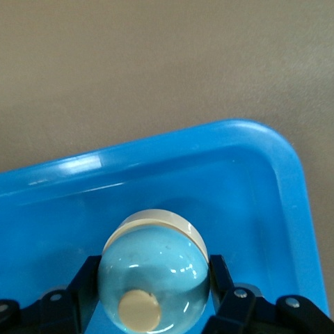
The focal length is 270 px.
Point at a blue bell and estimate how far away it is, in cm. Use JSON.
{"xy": [154, 275], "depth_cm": 12.1}
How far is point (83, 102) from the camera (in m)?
0.182
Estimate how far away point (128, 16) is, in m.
0.172
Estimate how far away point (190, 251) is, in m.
0.129
